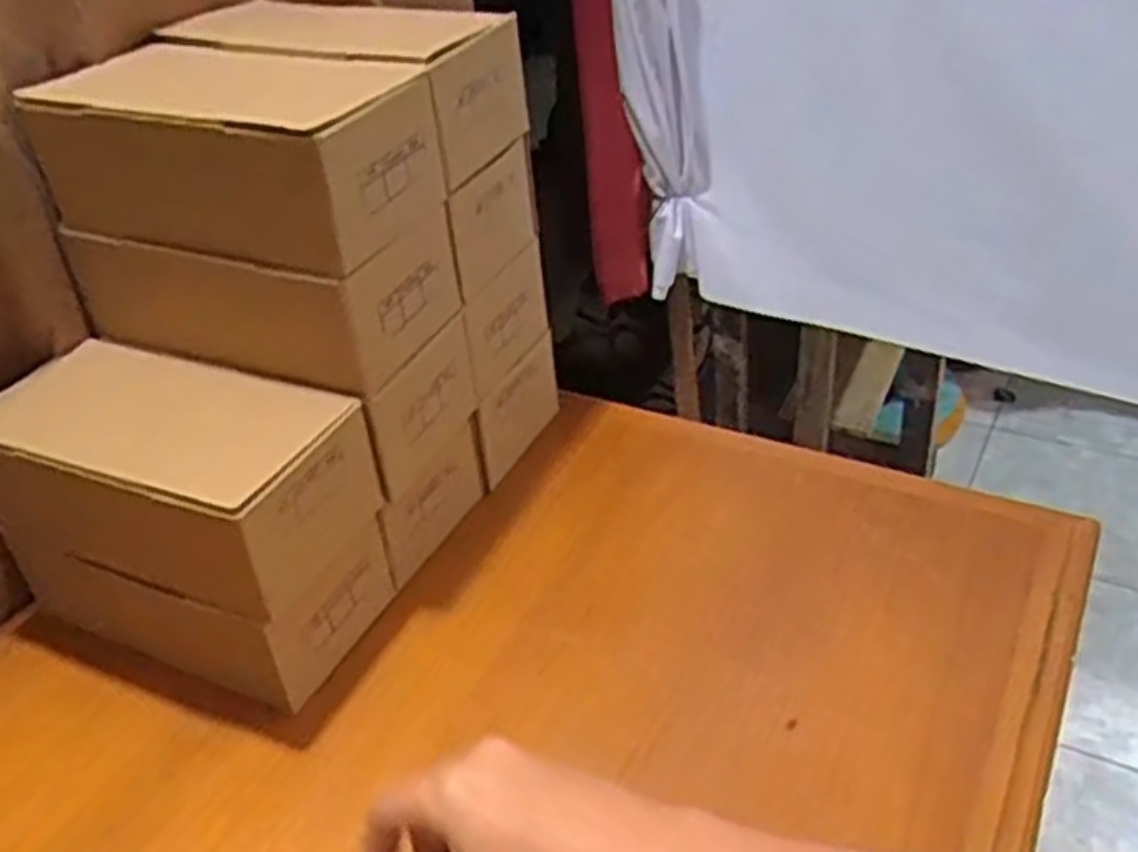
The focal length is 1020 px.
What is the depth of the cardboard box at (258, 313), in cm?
81.3
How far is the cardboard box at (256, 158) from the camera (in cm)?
75.4
